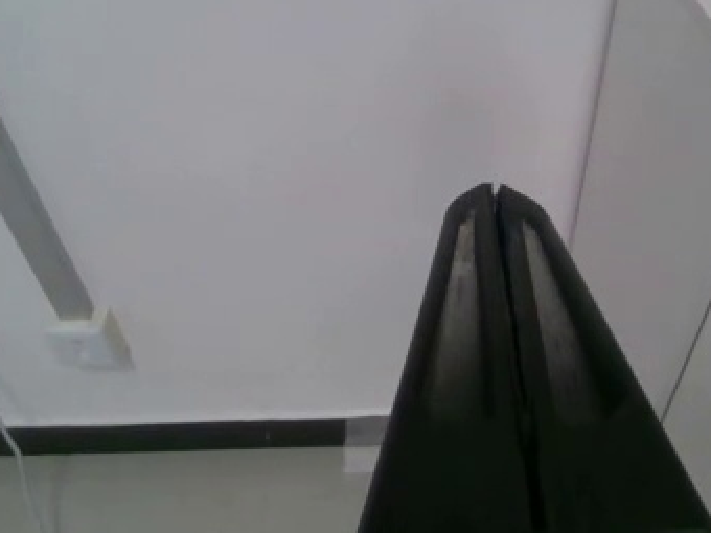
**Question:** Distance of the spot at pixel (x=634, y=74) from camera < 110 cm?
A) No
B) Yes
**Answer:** B

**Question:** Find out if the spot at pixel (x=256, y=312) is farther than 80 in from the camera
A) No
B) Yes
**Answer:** A

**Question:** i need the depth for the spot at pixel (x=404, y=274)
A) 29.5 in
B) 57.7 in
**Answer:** A

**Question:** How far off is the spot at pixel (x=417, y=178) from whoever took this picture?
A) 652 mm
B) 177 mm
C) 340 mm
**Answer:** A

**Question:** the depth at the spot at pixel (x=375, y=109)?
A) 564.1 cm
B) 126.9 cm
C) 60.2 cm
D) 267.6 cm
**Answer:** C

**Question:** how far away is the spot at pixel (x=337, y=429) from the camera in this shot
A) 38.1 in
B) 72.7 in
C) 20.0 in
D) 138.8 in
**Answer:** A

